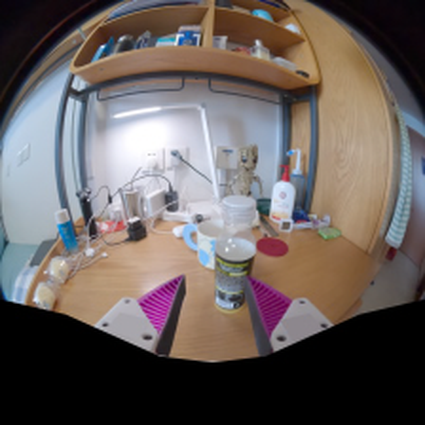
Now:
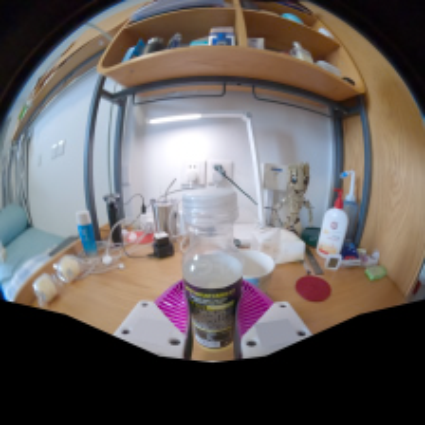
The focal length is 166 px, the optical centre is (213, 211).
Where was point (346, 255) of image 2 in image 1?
[297, 219]
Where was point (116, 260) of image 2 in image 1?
[98, 251]
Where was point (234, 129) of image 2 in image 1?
[189, 118]
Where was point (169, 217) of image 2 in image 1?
[138, 202]
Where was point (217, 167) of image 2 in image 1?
[174, 153]
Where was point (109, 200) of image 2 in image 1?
[82, 195]
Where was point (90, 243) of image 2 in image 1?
[71, 240]
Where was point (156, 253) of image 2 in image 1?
[132, 236]
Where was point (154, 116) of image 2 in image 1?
[117, 110]
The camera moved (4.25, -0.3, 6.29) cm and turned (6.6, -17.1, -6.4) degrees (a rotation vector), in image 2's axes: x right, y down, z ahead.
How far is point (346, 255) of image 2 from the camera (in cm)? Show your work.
Match in image 1: (297, 219)
Lens distortion: too large to triangulate
Depth by eye ~ 34.6 cm
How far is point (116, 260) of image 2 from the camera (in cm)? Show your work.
Match in image 1: (98, 251)
Lens distortion: too large to triangulate
Depth by eye ~ 36.7 cm
